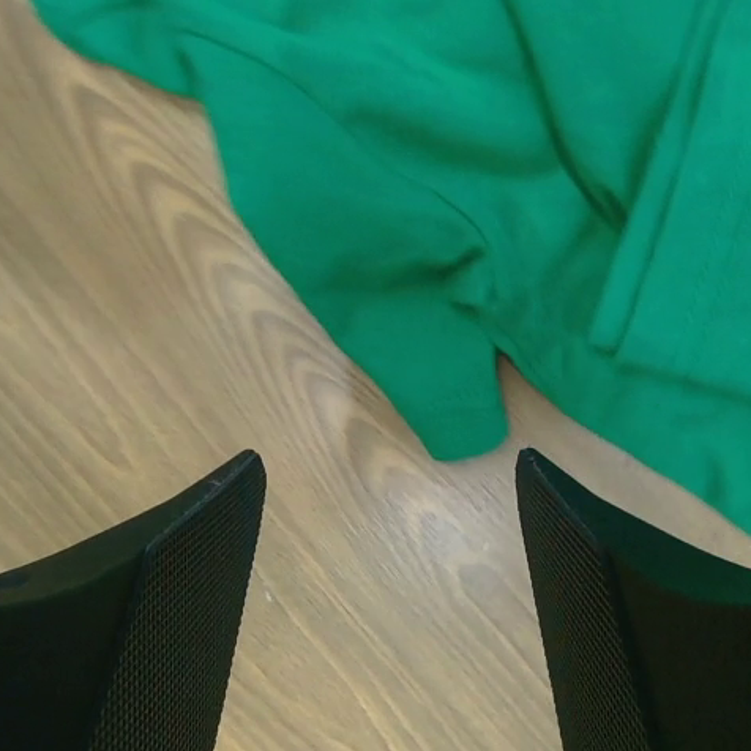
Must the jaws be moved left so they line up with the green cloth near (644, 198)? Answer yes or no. No
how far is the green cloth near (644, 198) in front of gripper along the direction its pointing Depth-wise, along the approach, the green cloth near (644, 198) lies in front of the fingers by 6.5 centimeters.
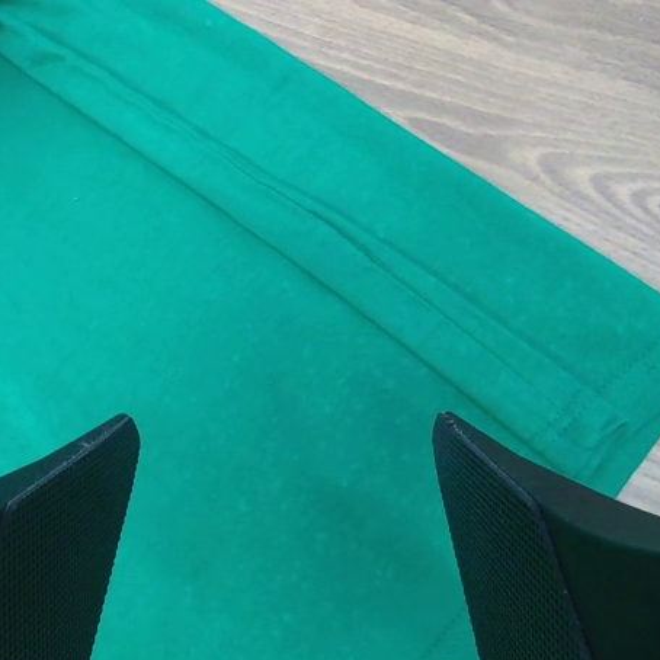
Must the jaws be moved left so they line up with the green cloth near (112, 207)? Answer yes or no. Yes
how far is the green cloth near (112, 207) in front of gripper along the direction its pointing Depth-wise, along the approach, the green cloth near (112, 207) lies in front of the fingers by 14.7 centimeters.
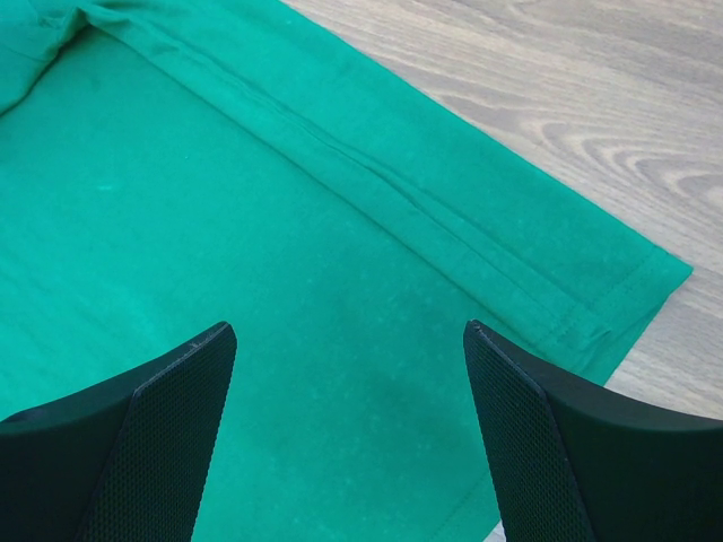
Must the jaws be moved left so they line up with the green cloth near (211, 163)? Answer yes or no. Yes
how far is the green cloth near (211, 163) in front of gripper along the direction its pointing Depth-wise, along the approach, the green cloth near (211, 163) lies in front of the fingers by 14.8 centimeters.
